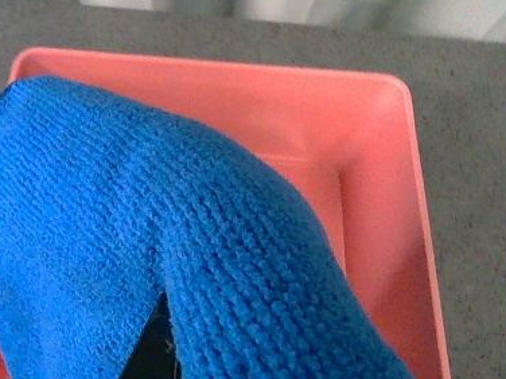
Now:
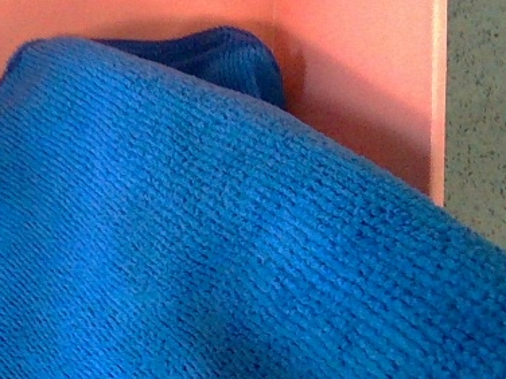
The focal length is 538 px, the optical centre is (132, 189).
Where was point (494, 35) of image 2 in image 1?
[498, 236]
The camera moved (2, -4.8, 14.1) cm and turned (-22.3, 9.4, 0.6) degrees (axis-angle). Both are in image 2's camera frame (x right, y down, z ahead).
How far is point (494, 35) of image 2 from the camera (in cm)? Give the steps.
Same point in image 1: (498, 236)
Lens distortion: too large to triangulate
Estimated depth ≈ 25.4 cm
